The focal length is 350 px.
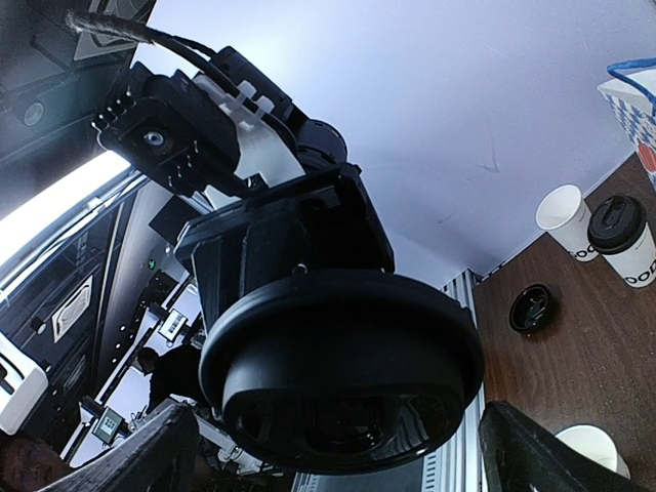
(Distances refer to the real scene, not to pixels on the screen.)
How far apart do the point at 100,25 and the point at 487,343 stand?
0.665 meters

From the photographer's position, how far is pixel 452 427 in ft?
0.297

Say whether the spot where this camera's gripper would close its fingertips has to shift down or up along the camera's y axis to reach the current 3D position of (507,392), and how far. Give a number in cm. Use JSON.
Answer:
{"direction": "down", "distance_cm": 17.8}

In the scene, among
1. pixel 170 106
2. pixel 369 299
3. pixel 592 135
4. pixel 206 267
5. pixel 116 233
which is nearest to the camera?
pixel 369 299

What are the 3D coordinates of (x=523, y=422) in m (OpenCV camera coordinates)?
(0.050, 0.047, 0.073)

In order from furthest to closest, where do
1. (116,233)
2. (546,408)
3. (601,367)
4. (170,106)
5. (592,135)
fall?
(116,233), (592,135), (546,408), (601,367), (170,106)

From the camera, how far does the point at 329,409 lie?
3.48 inches

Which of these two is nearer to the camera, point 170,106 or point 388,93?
point 170,106

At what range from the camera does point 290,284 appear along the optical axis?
8.4 centimetres

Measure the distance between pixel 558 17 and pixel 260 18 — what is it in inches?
21.70

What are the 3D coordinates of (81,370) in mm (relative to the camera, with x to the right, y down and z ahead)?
(-3310, 1673, 3534)

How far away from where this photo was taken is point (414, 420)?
0.295 ft

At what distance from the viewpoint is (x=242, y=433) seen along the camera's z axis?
91 mm

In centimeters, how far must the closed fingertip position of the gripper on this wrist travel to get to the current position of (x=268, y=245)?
7.4

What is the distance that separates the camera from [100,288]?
12.176ft

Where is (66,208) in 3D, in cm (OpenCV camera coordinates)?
(-47.6, -6.2, 49.2)

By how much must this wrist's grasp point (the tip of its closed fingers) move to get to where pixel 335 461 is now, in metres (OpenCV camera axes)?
(-0.001, 0.018, 0.008)

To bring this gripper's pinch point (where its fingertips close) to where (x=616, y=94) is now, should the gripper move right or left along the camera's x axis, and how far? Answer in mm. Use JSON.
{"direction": "right", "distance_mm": 262}

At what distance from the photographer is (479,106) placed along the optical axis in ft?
1.873

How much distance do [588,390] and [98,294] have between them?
187.80 inches

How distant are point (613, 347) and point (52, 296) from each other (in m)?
4.488

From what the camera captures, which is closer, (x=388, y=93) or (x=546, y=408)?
(x=546, y=408)

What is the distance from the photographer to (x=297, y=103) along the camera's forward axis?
2.127ft

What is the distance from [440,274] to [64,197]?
813mm

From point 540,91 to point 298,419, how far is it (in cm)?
67.2

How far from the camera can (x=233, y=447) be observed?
94.9cm

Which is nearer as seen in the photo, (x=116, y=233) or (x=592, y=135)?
(x=592, y=135)
